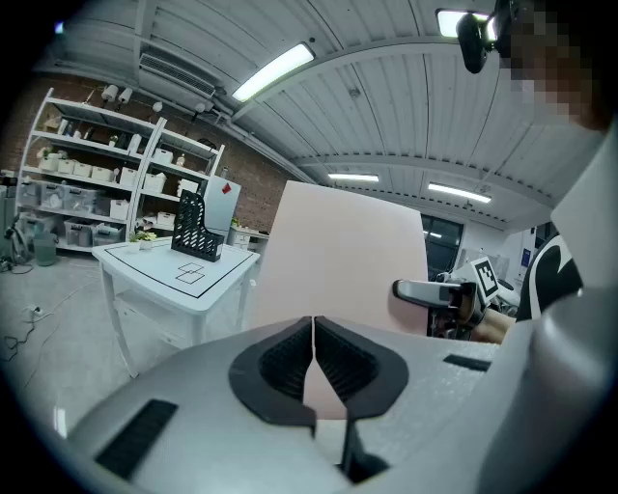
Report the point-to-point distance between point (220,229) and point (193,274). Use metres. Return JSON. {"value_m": 2.229}
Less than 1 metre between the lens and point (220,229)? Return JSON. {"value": false}
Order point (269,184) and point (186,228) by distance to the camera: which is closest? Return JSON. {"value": "point (186,228)"}
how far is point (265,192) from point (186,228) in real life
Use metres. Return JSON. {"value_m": 3.204}
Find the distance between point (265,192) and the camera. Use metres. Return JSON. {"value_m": 3.502}
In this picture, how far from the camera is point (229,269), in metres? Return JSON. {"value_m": 0.643}
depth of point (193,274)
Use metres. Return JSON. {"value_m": 0.468}
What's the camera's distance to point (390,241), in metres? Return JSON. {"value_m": 0.191}
